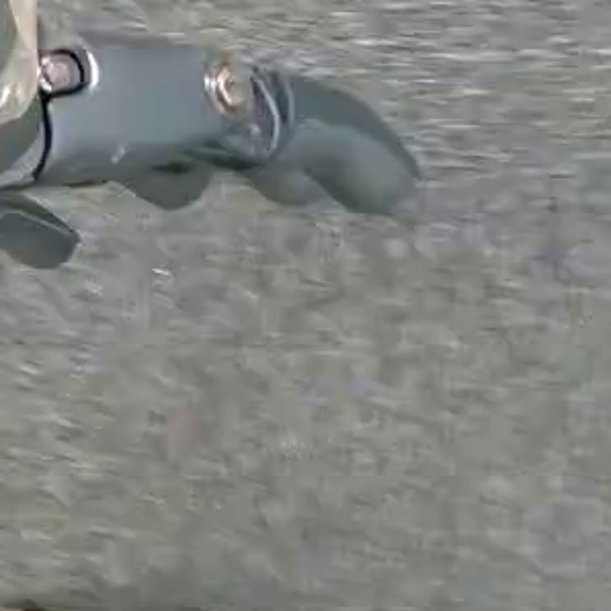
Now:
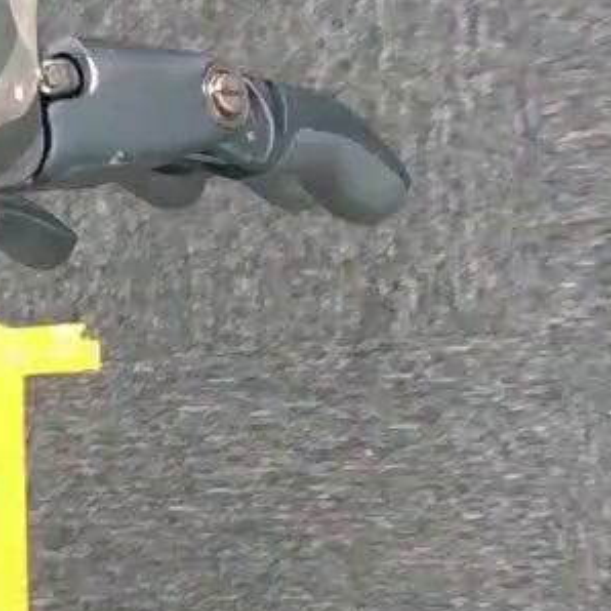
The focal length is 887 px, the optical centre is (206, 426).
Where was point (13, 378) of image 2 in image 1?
out of view
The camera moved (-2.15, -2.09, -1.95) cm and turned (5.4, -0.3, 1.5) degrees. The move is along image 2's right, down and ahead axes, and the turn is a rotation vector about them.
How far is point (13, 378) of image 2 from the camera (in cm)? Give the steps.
Same point in image 1: out of view, so can't triangulate
Depth ≈ 45.0 cm
